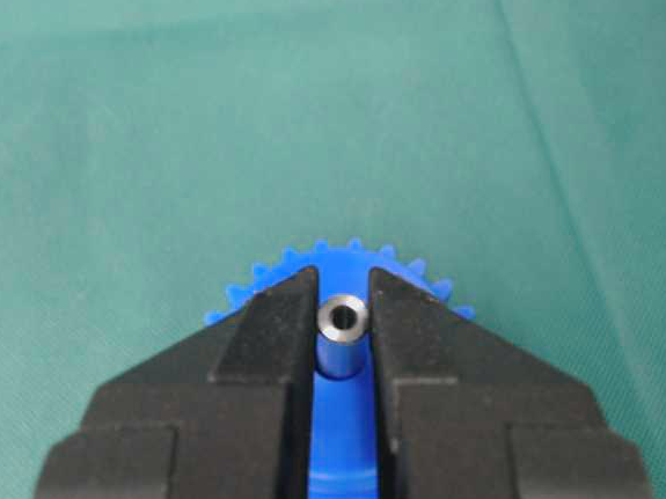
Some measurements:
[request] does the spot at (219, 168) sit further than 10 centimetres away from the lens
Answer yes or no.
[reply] yes
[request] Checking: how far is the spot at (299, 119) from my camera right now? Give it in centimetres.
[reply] 26.8 centimetres
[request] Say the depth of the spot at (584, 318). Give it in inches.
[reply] 9.0 inches
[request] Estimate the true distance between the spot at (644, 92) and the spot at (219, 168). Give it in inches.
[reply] 6.0 inches
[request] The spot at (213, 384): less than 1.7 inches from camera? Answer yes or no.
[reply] no
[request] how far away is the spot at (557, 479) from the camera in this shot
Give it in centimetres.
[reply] 7.8 centimetres
